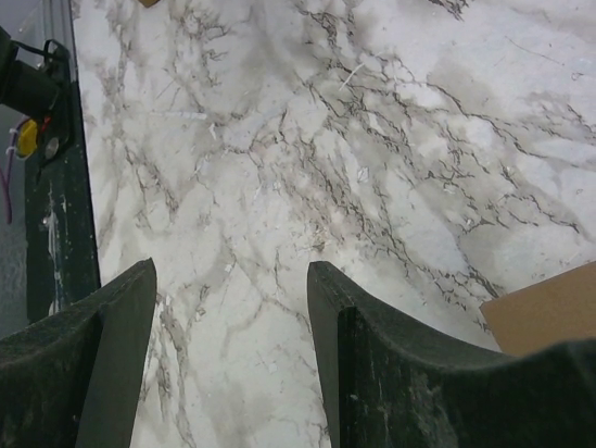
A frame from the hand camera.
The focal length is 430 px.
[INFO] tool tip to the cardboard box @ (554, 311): 138 millimeters
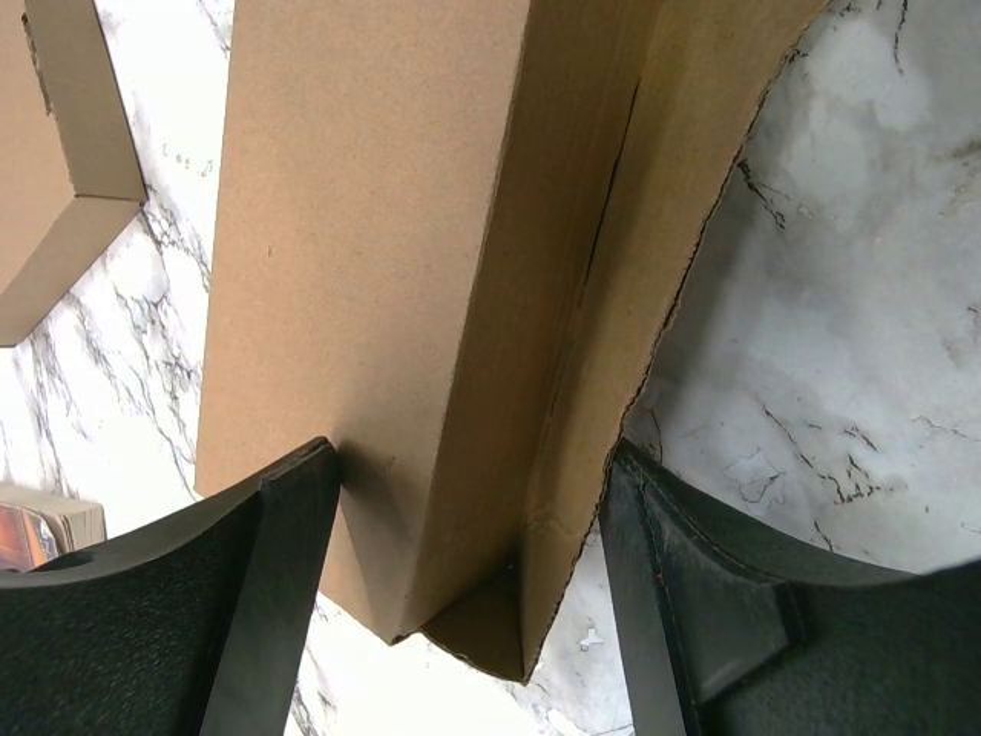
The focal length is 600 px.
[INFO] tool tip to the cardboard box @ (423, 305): 40 millimeters
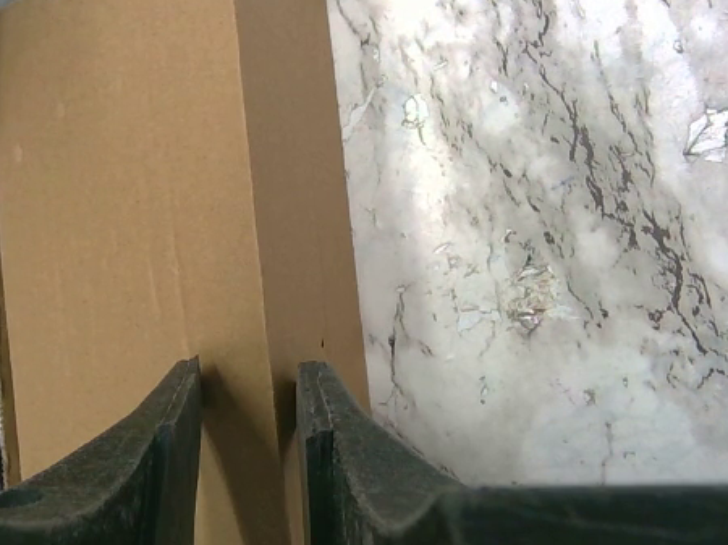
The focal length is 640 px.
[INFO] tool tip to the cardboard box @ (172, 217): 41 millimeters
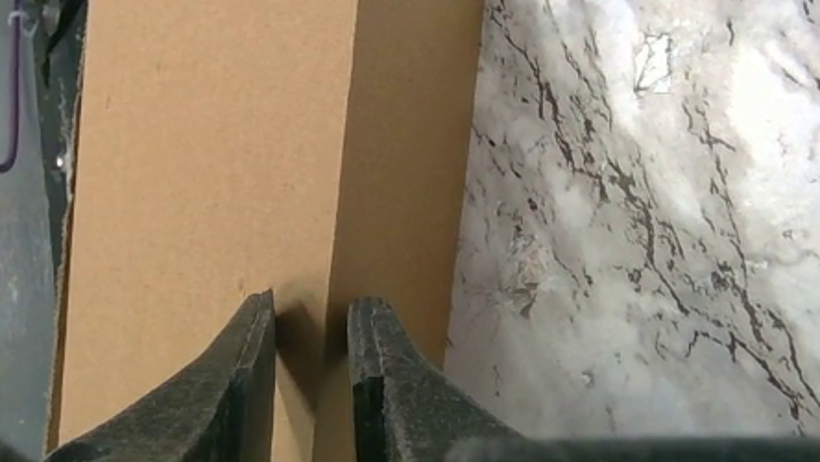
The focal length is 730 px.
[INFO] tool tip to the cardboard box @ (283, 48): 54 millimeters
